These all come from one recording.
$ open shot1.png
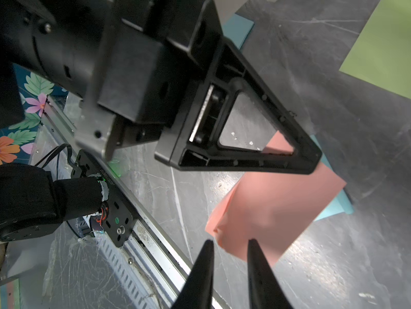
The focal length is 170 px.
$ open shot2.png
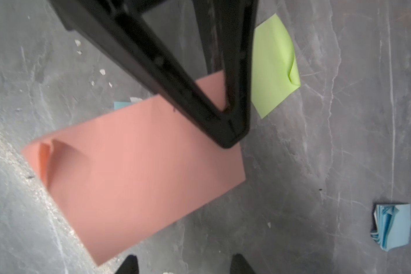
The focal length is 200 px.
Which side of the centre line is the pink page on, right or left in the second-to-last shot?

Right

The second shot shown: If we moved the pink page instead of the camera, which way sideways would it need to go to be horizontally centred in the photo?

Right

